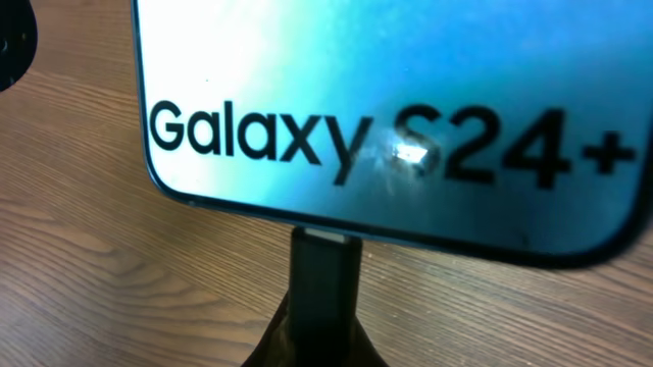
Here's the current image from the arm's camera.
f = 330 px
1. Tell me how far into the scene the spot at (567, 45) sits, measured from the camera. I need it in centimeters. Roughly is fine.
The spot at (567, 45) sits about 4cm away.
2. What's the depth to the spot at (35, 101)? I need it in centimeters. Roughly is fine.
I'd say 43cm.
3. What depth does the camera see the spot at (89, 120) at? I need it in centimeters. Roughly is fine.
Its depth is about 40cm.
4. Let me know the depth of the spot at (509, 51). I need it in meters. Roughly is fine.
That's 0.04m.
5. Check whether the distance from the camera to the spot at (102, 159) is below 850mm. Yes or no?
Yes.
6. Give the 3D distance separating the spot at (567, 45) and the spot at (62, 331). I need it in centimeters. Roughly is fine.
43cm
